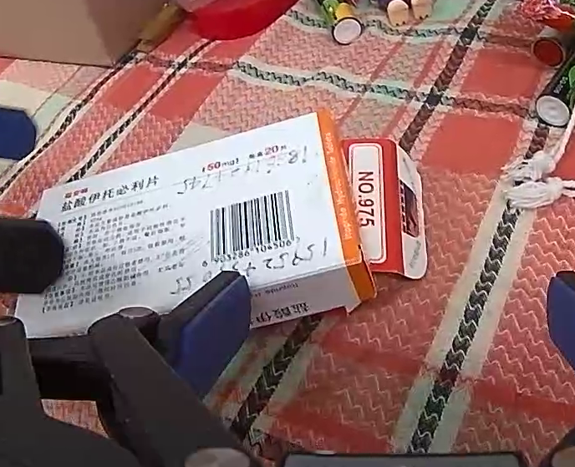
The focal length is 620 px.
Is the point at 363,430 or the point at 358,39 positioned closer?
the point at 363,430

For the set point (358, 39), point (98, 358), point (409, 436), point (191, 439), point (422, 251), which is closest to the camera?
point (191, 439)

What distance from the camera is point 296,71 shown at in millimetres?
303

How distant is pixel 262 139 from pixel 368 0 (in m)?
0.159

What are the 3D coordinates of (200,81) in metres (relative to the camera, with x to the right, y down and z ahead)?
(-0.047, -0.077, 0.317)

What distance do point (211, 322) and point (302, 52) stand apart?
22.0 cm

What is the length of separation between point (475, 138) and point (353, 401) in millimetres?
117

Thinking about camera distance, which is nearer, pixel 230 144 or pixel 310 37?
pixel 230 144

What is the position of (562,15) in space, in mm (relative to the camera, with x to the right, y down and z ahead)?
(102, -81, 208)

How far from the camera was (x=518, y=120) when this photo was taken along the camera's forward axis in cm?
23.5

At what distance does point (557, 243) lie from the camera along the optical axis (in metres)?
0.192

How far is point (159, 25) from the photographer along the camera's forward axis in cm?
35.9

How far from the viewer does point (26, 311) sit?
0.190 metres

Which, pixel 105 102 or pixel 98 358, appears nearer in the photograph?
pixel 98 358

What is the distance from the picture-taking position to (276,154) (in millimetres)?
197

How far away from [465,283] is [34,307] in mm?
138

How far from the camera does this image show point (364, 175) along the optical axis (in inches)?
7.49

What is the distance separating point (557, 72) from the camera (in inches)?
9.20

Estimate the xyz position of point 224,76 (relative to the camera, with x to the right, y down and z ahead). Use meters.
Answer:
(-0.033, -0.078, 0.309)

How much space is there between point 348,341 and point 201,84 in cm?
17.5

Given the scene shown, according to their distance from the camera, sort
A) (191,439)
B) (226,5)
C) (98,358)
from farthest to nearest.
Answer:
(226,5)
(98,358)
(191,439)

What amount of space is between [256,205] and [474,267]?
0.237 ft

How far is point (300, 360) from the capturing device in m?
0.192
